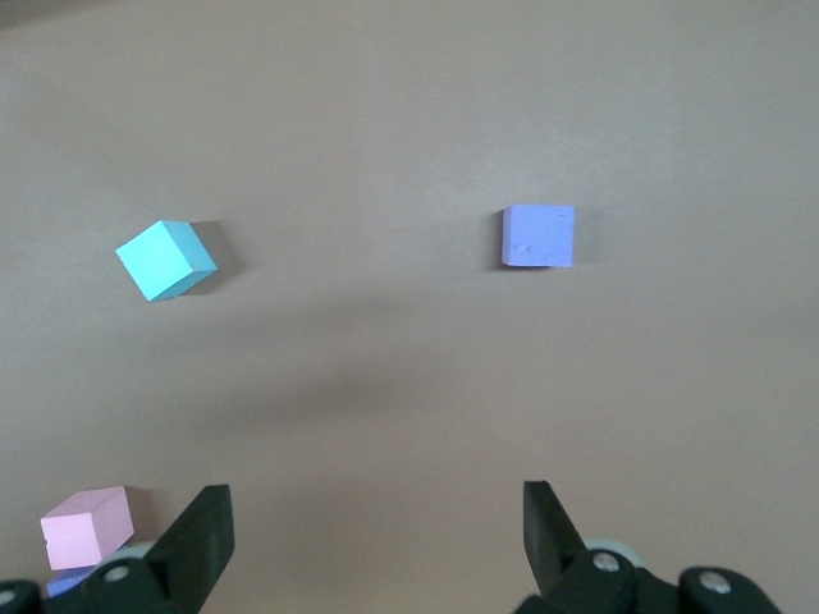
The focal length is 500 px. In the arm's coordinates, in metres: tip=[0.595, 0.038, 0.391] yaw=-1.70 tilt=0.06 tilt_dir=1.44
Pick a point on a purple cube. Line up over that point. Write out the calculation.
Purple cube: at (539, 237)
Where the gripper would land: (421, 321)
Error right in the image ≈ 0.118 m
Error up in the image ≈ 0.090 m
Image right, in the arm's axes = (cos(yaw), sin(yaw)) = (cos(-1.70), sin(-1.70)) = (-0.129, -0.992)
Image up, in the arm's axes = (-sin(yaw), cos(yaw)) = (0.992, -0.129)
Move = error right × image right + error up × image up = 0.118 × (-0.129, -0.992) + 0.090 × (0.992, -0.129) = (0.074, -0.129) m
New position = tip + move = (0.595, 0.038) + (0.074, -0.129) = (0.669, -0.091) m
Length of the move = √(0.074² + (-0.129)²) = 0.149 m
Lined up to begin with (within 0.02 m)? 0.149 ≥ 0.02, so no
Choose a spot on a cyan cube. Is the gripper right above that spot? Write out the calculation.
Cyan cube: at (165, 261)
Where the gripper would land: (421, 321)
Error right in the image ≈ -0.256 m
Error up in the image ≈ 0.072 m
Image right, in the arm's axes = (cos(yaw), sin(yaw)) = (cos(-1.70), sin(-1.70)) = (-0.129, -0.992)
Image up, in the arm's axes = (-sin(yaw), cos(yaw)) = (0.992, -0.129)
Move = error right × image right + error up × image up = -0.256 × (-0.129, -0.992) + 0.072 × (0.992, -0.129) = (0.104, 0.245) m
New position = tip + move = (0.595, 0.038) + (0.104, 0.245) = (0.699, 0.283) m
Length of the move = √(0.104² + 0.245²) = 0.266 m
Lined up (within 0.02 m)? 0.266 ≥ 0.02, so no
